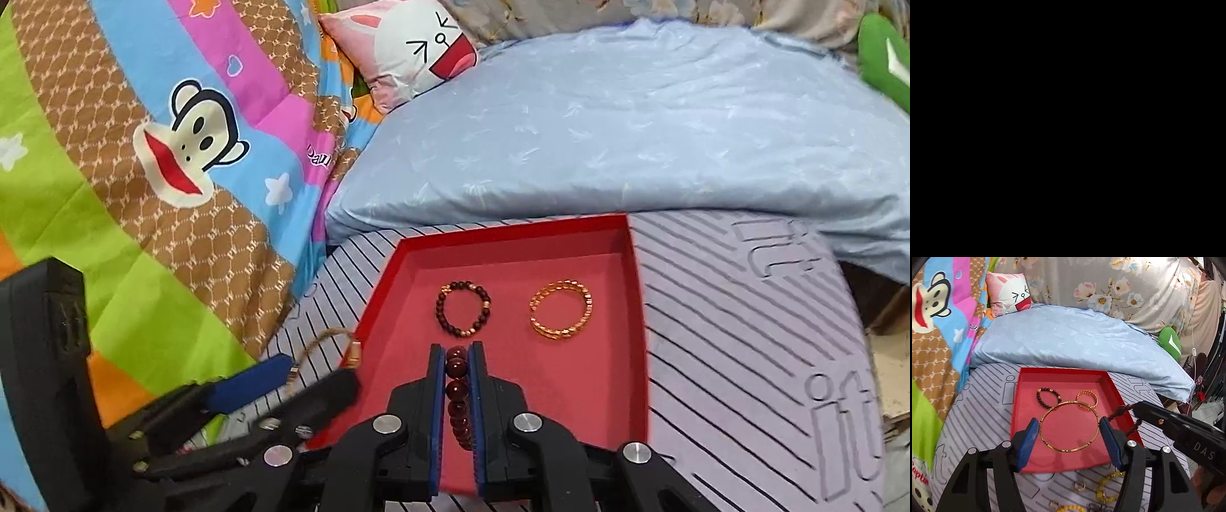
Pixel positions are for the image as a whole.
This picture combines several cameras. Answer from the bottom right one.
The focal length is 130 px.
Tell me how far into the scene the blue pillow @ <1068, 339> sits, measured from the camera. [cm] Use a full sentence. The distance between the lens and the blue pillow @ <1068, 339> is 49.8cm.
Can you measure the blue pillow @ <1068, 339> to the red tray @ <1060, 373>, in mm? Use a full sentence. Measured in 3D, the distance from the blue pillow @ <1068, 339> to the red tray @ <1060, 373> is 230mm.
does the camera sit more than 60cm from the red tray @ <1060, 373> No
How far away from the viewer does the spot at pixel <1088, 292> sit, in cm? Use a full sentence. The spot at pixel <1088, 292> is at a depth of 84.8cm.
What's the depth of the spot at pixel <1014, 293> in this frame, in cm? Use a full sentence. Along the camera's viewing axis, the spot at pixel <1014, 293> is 60.7cm out.
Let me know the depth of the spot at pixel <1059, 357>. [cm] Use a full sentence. The spot at pixel <1059, 357> lies at roughly 39.7cm from the camera.
